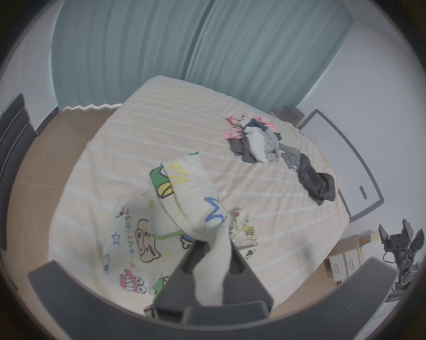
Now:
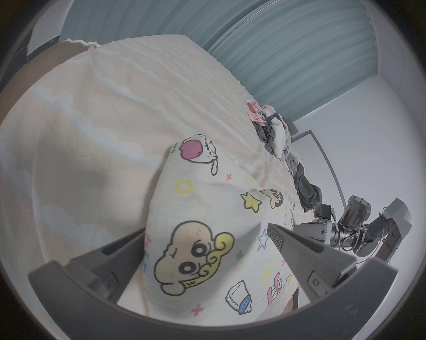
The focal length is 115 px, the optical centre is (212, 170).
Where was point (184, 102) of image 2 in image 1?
[148, 165]
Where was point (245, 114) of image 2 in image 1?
[217, 136]
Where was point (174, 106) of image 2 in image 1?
[141, 174]
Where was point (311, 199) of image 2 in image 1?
[320, 191]
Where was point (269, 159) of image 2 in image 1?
[243, 171]
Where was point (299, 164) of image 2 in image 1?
[302, 155]
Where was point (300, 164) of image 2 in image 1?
[303, 155]
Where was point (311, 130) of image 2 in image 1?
[317, 108]
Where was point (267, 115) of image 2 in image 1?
[243, 126]
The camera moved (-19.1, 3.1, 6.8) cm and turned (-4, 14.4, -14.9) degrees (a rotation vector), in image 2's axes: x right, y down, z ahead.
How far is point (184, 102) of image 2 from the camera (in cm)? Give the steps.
In image 1: (148, 165)
Lens distortion: too large to triangulate
Depth by eye ≈ 18.1 cm
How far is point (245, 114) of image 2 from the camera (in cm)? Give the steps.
In image 1: (217, 136)
Lens distortion: too large to triangulate
Depth by eye ≈ 42.8 cm
